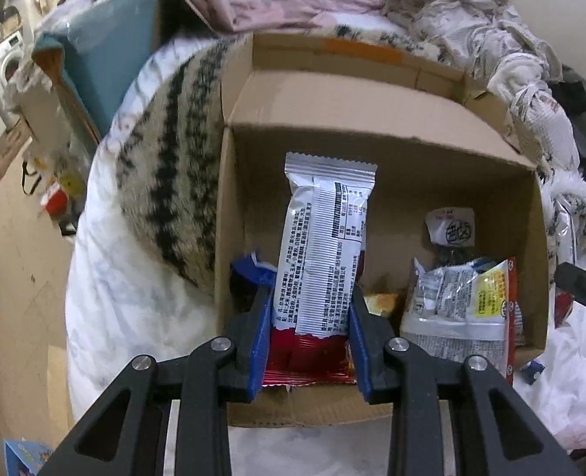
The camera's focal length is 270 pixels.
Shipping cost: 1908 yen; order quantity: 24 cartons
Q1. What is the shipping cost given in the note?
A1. The shipping cost is 1908 yen.

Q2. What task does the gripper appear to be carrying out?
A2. Moving packets into or out of a box

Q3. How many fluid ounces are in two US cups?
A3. 16 fluid ounces

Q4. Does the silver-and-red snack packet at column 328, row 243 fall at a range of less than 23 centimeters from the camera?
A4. Yes

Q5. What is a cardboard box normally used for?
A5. It is normally used for storing, packing or carrying things.

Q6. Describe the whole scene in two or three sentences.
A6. A black gripper with blue fingertips is holding a silver-and-red packet over an open cardboard box with other packets inside. The box rests on white fabric, with a fuzzy grey and cream striped textile beside it. More fabric and assorted items are scattered around the edges.

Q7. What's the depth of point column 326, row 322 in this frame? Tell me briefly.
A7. Depth: 10.1 centimeters.

